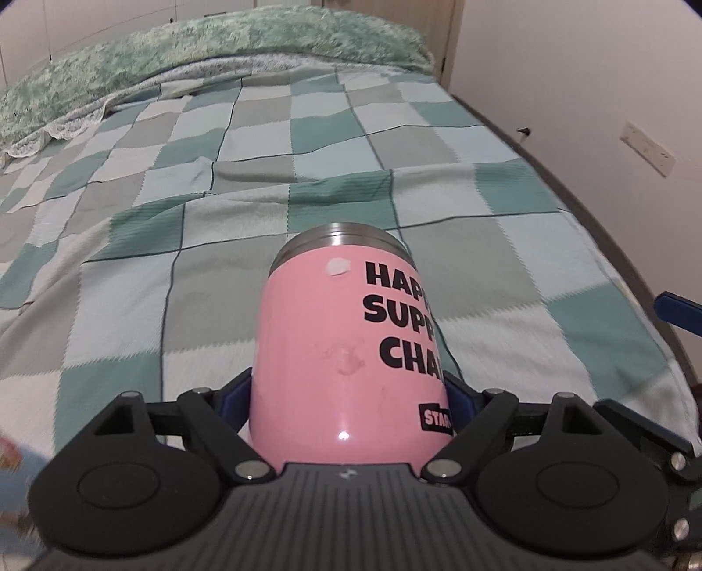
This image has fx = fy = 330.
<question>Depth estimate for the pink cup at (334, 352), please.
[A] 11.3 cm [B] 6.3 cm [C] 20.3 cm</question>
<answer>A</answer>
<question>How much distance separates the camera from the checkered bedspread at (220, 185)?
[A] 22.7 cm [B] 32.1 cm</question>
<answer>B</answer>
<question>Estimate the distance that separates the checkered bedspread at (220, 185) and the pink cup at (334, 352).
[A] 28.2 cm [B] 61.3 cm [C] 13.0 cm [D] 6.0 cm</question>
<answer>A</answer>
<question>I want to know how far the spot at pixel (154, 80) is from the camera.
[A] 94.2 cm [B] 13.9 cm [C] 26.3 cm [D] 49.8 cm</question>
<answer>D</answer>
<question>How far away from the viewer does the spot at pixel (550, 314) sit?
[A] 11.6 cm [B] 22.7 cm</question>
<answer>B</answer>
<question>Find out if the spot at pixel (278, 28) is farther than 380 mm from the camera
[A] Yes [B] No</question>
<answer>A</answer>
